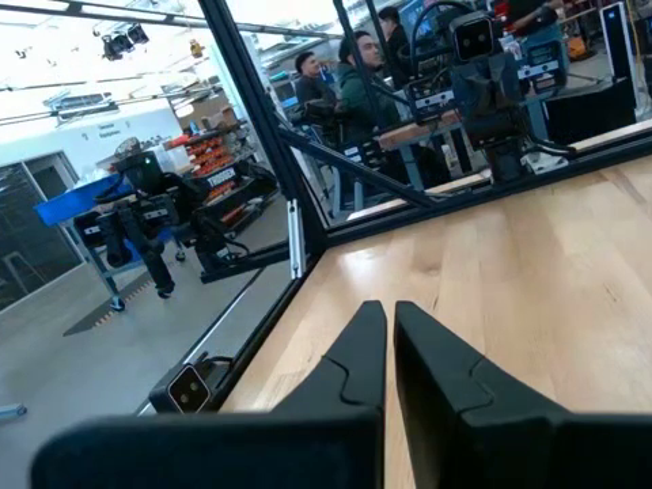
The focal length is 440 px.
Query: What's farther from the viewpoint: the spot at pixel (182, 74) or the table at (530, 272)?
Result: the spot at pixel (182, 74)
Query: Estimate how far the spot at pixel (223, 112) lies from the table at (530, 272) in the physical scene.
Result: 17.2 ft
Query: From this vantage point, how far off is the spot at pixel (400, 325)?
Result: 0.3 ft
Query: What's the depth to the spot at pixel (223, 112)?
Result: 17.2 ft
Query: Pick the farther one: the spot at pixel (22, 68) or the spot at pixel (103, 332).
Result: the spot at pixel (22, 68)
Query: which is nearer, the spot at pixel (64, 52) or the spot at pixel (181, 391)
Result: the spot at pixel (181, 391)
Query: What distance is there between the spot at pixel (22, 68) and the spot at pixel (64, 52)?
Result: 1.5 ft
